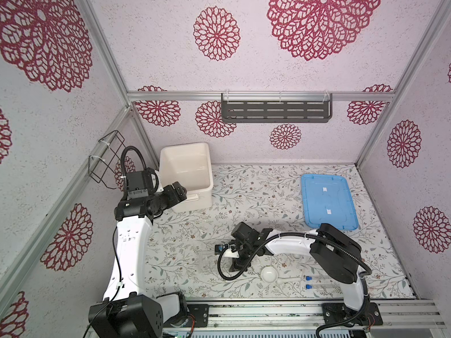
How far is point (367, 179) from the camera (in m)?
1.23
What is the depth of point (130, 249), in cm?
44.7
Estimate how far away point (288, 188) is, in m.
1.14
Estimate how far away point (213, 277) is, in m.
0.84
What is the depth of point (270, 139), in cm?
116.7
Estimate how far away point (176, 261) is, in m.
0.89
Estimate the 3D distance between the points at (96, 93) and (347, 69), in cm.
98.2
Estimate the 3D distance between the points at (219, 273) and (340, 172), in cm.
88.0
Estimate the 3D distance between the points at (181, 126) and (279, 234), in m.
0.78
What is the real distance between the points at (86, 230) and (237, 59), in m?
0.85
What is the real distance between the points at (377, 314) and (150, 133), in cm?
126.6
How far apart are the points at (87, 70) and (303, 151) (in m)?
1.02
